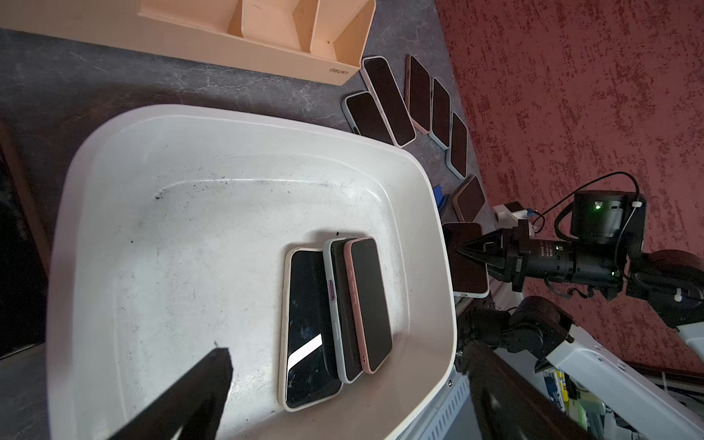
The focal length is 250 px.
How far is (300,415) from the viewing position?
9.63 inches

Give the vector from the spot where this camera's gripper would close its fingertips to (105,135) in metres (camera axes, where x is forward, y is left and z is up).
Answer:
(0.048, 0.143, 0.096)

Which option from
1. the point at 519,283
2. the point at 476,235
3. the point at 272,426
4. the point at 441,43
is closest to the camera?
the point at 272,426

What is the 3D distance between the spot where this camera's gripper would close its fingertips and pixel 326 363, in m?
0.20

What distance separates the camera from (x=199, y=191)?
23.4cm

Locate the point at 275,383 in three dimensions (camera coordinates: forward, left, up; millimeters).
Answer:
(247, 75, -155)

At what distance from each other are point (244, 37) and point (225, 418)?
1.087 feet

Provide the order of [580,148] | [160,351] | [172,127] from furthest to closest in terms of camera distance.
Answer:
1. [580,148]
2. [160,351]
3. [172,127]

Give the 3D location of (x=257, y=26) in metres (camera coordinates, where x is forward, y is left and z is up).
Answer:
(0.271, 0.101, 0.198)

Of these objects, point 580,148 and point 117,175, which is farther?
point 580,148

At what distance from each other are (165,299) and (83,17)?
0.672 ft

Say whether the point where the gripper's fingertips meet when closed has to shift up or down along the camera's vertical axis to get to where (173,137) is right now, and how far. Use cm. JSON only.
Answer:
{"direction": "up", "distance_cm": 10.6}

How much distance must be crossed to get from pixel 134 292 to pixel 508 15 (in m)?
0.86

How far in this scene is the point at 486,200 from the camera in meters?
0.66

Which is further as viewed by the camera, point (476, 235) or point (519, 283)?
point (476, 235)

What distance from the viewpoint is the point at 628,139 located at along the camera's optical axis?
50.6 centimetres

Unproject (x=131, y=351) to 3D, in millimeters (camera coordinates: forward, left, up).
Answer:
(186, 165, -95)

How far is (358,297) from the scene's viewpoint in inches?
11.47

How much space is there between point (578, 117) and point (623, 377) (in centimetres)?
49.0

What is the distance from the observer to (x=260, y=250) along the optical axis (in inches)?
10.25

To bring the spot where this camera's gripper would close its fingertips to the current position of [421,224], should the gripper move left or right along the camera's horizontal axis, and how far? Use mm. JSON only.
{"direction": "right", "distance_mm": 102}

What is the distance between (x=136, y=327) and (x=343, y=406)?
20.3cm

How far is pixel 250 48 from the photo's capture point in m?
0.25

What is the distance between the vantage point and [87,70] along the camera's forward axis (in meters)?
0.20

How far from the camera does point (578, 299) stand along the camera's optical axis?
0.62 meters

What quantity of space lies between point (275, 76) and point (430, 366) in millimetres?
393

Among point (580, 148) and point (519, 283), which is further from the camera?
point (580, 148)
